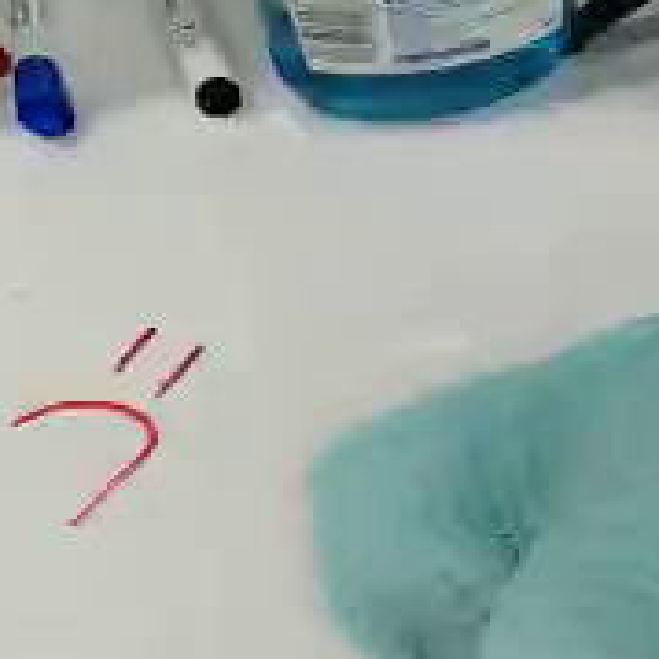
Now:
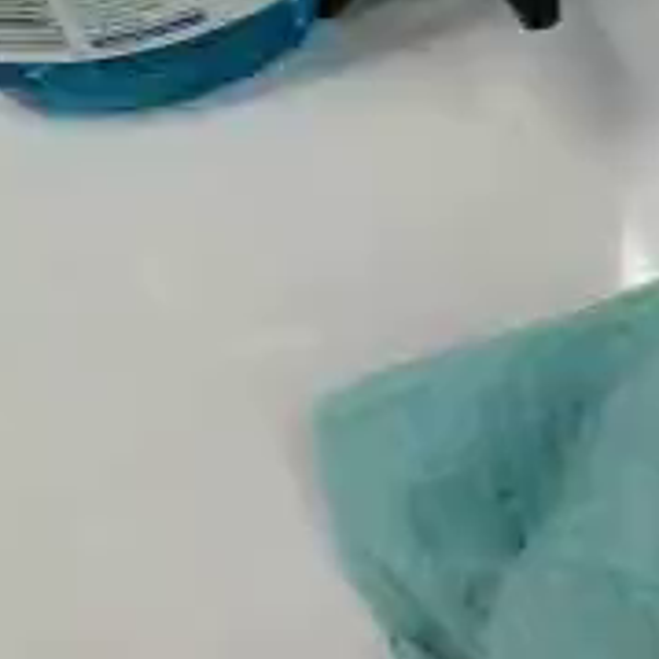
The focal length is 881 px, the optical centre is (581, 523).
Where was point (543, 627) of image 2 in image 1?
moved
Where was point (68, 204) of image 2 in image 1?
[350, 191]
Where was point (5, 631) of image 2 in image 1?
[300, 534]
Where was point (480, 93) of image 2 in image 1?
out of view
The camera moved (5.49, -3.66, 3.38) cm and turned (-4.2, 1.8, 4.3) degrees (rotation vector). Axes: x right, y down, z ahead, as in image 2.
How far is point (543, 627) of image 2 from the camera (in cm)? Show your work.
Same point in image 1: it moved, so can't triangulate
Depth: about 13.2 cm
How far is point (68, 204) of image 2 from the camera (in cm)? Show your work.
Same point in image 1: (350, 191)
Lens distortion: small
Corrected for the turn = (350, 191) rotated by (4.2, -1.8, -4.3) degrees = (285, 132)
Disparity in x = 285 - 68 = 217 px
Pixels from centre = 285 - 581 = -296 px
Depth = (focal length * move right - pixels from centre * move ahead) / disparity = (881 * 5.49 - (-296) * 3.38) / 217 = (4836.69 - (-1000.48)) / 217 = 5837.17 / 217 = 26.9 cm
